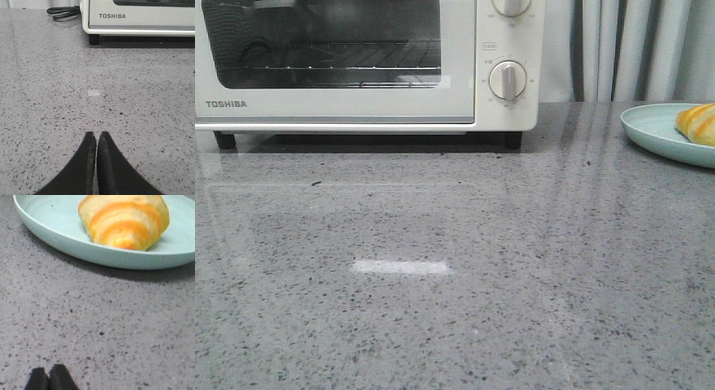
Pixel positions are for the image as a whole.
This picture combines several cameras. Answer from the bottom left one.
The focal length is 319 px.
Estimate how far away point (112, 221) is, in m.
0.272
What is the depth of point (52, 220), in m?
0.333
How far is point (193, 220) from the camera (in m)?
0.348
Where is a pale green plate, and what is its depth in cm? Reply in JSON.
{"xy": [48, 209], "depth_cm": 35.3}
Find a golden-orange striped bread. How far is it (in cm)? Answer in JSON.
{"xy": [124, 214], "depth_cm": 27.1}
